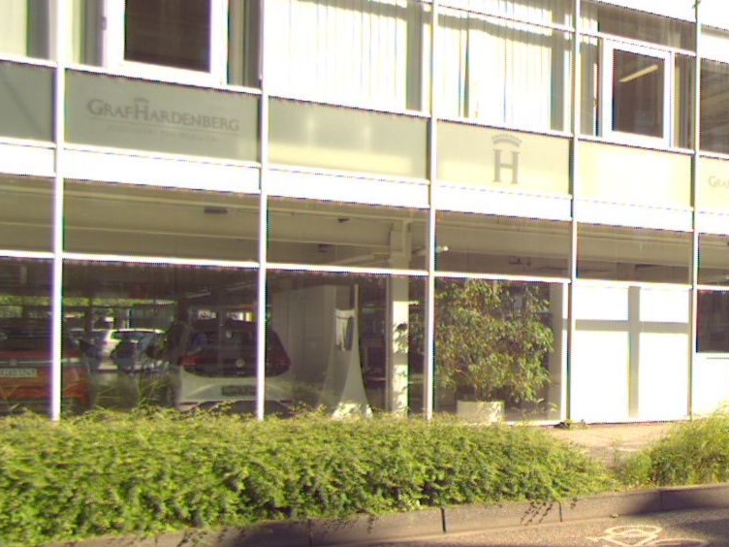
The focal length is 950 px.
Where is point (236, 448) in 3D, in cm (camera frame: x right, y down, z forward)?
(-87, 120, 706)

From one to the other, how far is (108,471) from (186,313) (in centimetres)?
2482

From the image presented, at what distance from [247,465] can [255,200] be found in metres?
5.39

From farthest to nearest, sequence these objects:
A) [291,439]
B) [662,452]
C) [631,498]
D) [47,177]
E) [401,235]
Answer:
[401,235], [47,177], [662,452], [631,498], [291,439]

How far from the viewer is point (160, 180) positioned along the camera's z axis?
12399 millimetres

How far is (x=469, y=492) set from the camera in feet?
24.2

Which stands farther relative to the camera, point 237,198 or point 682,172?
point 682,172

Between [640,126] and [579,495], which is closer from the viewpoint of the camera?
[579,495]

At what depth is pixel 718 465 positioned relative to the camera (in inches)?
336

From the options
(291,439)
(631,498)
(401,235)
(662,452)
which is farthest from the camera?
(401,235)

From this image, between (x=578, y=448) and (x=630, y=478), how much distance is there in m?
0.58

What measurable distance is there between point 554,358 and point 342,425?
279 inches

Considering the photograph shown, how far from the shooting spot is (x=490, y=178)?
42.6ft

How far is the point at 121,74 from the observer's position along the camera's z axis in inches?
459

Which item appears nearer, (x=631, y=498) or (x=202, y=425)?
(x=202, y=425)

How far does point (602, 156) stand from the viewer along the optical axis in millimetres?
13713

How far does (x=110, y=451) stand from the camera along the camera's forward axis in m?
6.91

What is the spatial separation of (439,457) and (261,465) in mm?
1429

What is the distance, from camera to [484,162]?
519 inches

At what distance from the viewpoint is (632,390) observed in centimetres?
1432

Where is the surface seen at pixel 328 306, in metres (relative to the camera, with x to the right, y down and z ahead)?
(-0.52, 0.52, 15.72)

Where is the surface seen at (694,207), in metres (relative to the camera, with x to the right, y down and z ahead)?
(5.05, -1.01, 14.12)

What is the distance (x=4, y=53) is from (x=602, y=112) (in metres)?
7.48
